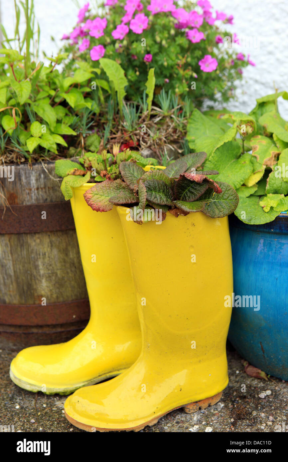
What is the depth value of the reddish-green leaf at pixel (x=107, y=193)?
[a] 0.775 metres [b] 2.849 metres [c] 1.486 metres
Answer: [a]
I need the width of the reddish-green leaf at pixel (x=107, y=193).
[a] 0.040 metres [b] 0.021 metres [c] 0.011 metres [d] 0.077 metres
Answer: [a]
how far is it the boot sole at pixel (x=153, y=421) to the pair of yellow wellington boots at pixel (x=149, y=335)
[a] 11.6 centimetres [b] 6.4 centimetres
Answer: [a]
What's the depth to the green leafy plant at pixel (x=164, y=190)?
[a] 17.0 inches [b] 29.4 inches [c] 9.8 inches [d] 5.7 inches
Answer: [b]
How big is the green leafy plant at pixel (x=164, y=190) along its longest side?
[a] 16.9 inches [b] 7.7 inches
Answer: [b]
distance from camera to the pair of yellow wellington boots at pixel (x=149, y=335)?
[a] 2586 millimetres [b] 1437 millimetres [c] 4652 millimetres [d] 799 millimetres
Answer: [d]
